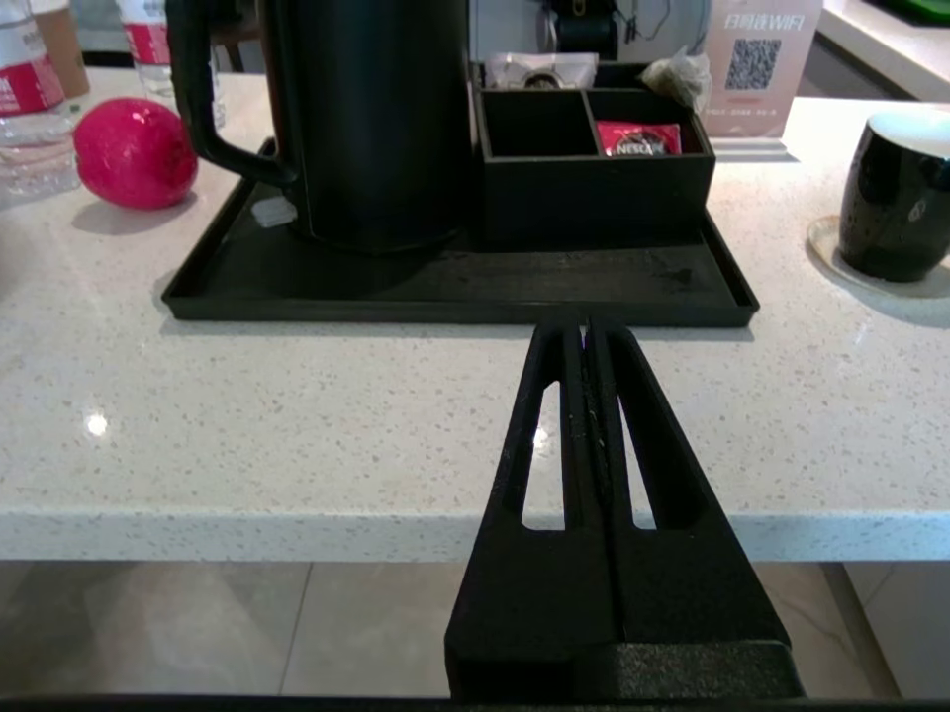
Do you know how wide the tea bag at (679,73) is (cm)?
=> 4.6 cm.
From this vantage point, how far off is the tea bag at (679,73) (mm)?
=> 489 mm.
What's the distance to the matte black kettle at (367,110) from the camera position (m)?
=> 0.387 m.
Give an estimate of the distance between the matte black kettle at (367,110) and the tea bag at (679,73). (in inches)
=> 9.7 in.
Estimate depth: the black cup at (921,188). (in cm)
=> 40.3 cm.
